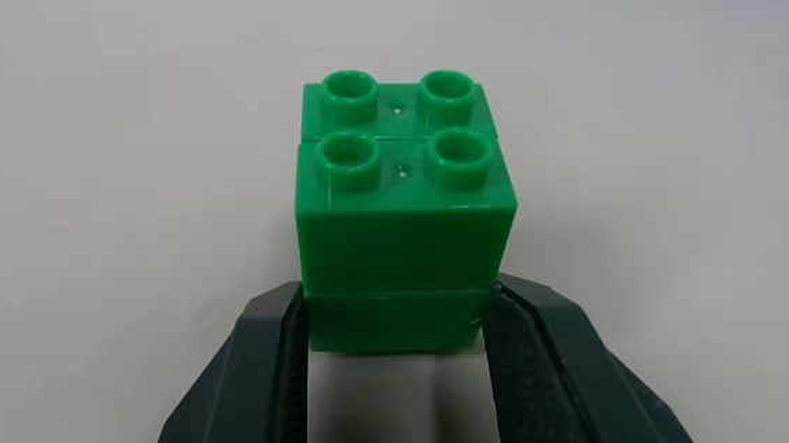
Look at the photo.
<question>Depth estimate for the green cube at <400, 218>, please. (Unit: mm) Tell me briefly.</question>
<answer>Looking through the camera, the green cube at <400, 218> is about 80 millimeters away.</answer>
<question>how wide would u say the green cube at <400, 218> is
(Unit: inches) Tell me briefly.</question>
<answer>Width-wise, the green cube at <400, 218> comes in at 1.3 inches.</answer>
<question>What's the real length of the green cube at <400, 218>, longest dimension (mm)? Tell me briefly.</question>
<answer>A ruler laid along the green cube at <400, 218> would read about 51 millimeters.</answer>
